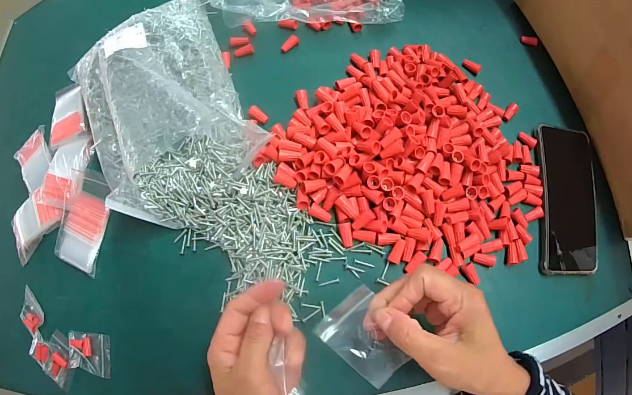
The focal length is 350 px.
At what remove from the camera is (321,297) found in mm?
314

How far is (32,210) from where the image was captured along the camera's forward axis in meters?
0.346

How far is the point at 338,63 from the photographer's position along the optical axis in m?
0.378

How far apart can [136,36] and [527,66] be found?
1.521ft

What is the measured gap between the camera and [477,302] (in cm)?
20.7

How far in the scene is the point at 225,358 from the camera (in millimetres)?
231

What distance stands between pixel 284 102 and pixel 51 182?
0.310 m

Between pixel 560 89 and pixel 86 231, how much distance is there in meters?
0.602

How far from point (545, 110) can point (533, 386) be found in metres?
0.307

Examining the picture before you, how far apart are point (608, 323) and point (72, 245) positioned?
62.9 cm

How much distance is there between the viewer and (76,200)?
0.348m

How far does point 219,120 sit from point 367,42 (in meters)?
0.197

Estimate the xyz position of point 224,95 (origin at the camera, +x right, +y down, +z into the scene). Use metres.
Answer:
(-0.094, -0.104, 0.338)

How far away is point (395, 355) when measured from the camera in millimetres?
238

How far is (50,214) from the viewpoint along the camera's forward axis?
0.346m

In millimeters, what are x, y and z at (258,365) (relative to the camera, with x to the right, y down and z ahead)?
(-40, 118, 224)

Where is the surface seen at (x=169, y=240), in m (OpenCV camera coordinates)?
(-0.153, 0.045, 0.340)

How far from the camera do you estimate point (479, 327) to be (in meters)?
0.203
